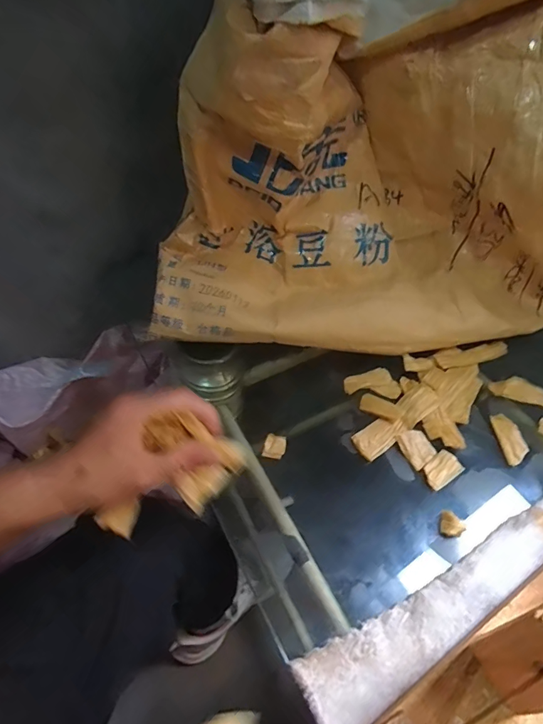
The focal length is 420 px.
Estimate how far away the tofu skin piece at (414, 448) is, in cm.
40.2
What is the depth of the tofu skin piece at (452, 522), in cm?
35.8
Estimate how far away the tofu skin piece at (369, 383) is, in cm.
45.3
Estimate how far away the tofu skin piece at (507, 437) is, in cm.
41.3
